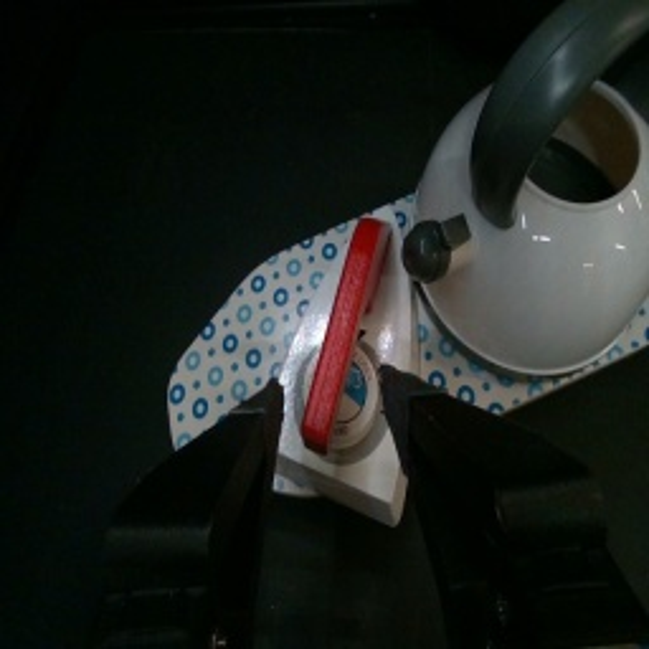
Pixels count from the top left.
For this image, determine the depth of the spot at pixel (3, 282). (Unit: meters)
Close to 0.296 meters.
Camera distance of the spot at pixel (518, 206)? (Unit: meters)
Somewhere near 0.183 meters.
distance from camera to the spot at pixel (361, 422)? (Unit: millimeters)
Looks like 193 millimeters.
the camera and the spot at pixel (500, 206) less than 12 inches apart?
Yes.
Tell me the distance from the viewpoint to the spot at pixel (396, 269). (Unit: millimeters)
About 230 millimeters.
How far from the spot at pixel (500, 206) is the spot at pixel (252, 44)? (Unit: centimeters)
~27.7 centimeters
